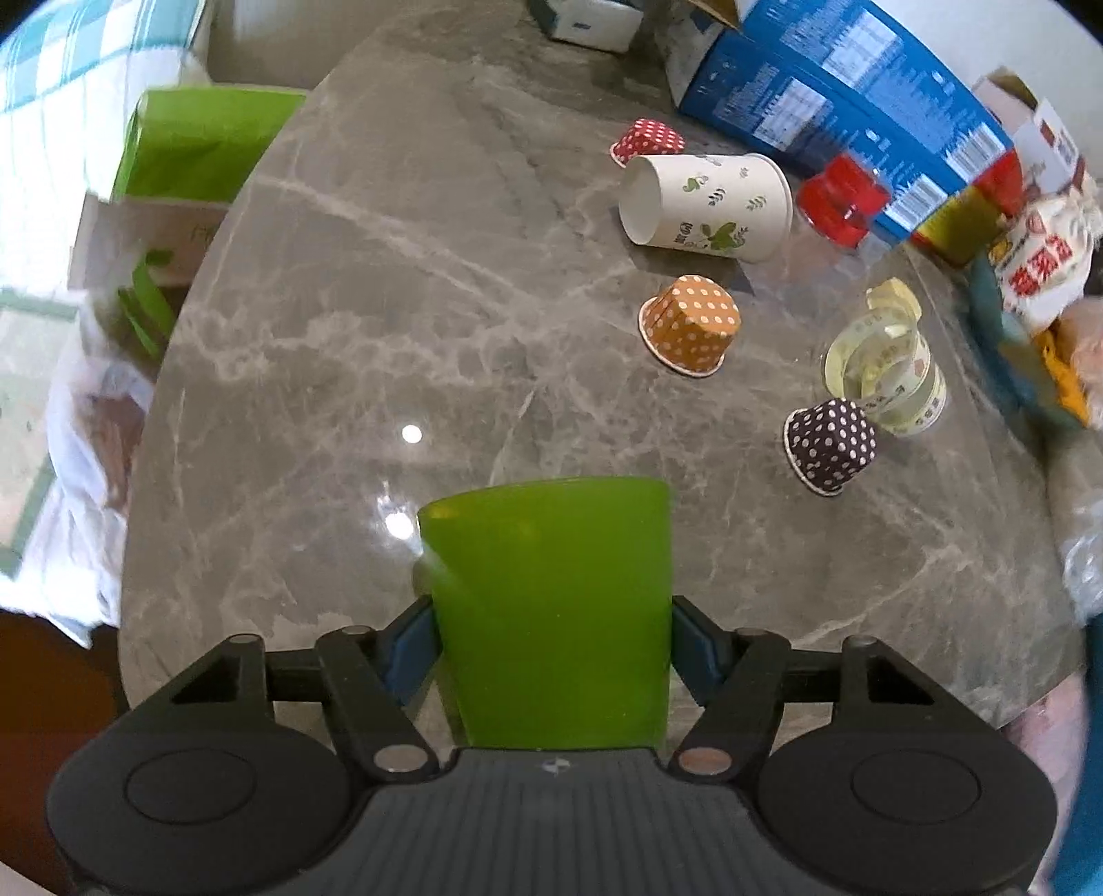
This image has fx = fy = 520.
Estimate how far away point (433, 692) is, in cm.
15.2
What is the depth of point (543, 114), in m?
0.28
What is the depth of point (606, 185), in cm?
26.9
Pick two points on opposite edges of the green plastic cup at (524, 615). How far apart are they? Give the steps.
True size ~ 5.8 cm
Edges: (437, 618), (670, 610)
Size in pixels = sqrt((670 - 437)**2 + (618 - 610)**2) = 233 px
